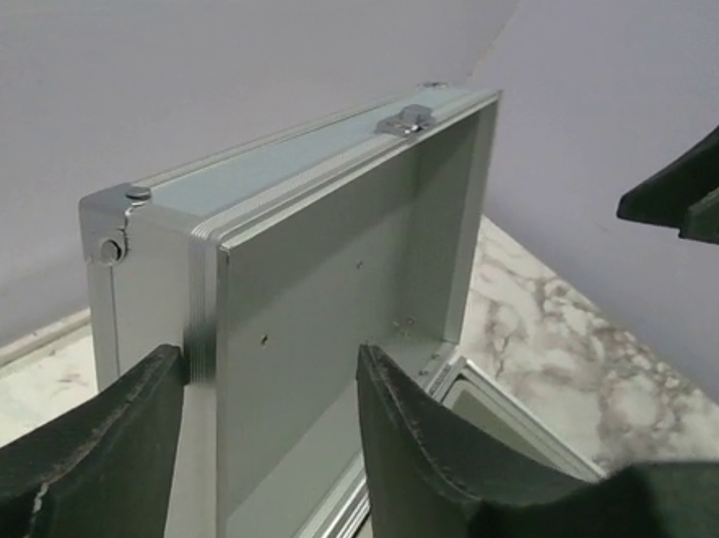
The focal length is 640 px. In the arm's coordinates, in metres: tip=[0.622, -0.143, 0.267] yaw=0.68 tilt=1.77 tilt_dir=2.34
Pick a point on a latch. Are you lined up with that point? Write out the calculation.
Latch: pixel (415, 117)
Where the gripper would land if lowered straight down: (227, 435)
Error right in the image ~ 0.044 m
Error up in the image ~ 0.119 m
Image right, in the arm's axes = (cos(yaw), sin(yaw)) = (cos(0.68), sin(0.68)) = (0.778, 0.629)
Image up, in the arm's axes = (-sin(yaw), cos(yaw)) = (-0.629, 0.778)
Move = error right * image right + error up * image up = 0.044 * (0.778, 0.629) + 0.119 * (-0.629, 0.778) = (-0.041, 0.120) m
Target = tip + move = (0.622, -0.143) + (-0.041, 0.120) = (0.581, -0.023) m
Length of the move = sqrt((-0.041)**2 + 0.120**2) = 0.127 m
Lined up (within 0.02 m)? 0.127 >= 0.02, so no
